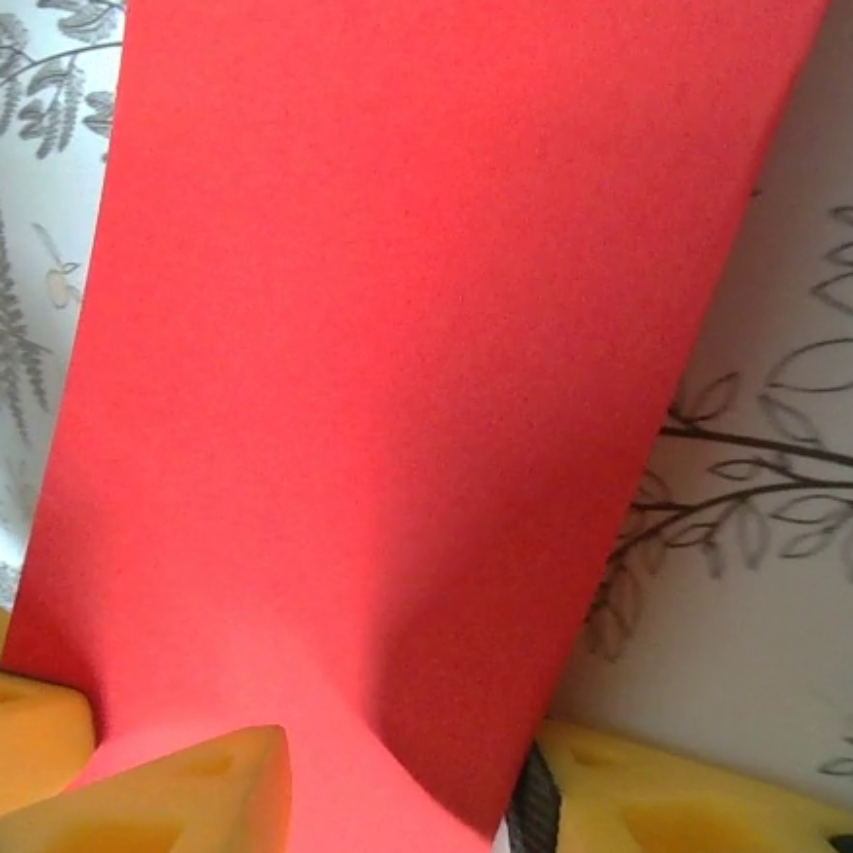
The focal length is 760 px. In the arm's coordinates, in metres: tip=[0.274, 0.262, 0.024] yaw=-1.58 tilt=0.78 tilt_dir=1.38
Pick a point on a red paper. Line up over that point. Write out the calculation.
Red paper: pixel (415, 238)
Going straight down, the gripper lands at: (418, 745)
Error right in the picture ≈ -0.004 m
Error up in the picture ≈ 0.061 m
Picture right, in the arm's axes = (cos(yaw), sin(yaw)) = (cos(-1.58), sin(-1.58)) = (-0.009, -1.000)
Picture up, in the arm's axes = (-sin(yaw), cos(yaw)) = (1.000, -0.009)
Move = error right · picture right + error up · picture up = -0.004 · (-0.009, -1.000) + 0.061 · (1.000, -0.009) = (0.061, 0.003) m
New position = tip + move = (0.274, 0.262) + (0.061, 0.003) = (0.335, 0.265) m
Distance to move = √(0.061² + 0.003²) = 0.061 m
Lined up to begin with (within 0.02 m)? 0.061 ≥ 0.02, so no
